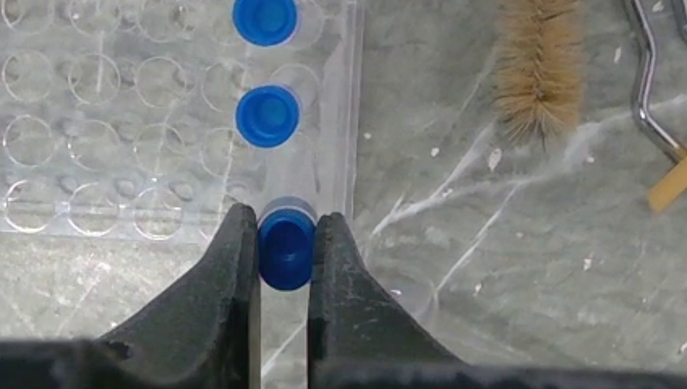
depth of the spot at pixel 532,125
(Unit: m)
I'd say 0.227 meters.
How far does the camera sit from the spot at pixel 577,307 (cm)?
It's about 24.6 centimeters away.
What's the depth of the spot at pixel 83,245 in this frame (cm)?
Depth: 23.9 centimeters.
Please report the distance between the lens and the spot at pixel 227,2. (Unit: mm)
Approximately 222 millimeters.
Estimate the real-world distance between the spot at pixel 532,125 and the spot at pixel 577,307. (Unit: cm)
About 6.7 centimeters apart.
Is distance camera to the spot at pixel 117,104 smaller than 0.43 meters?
yes
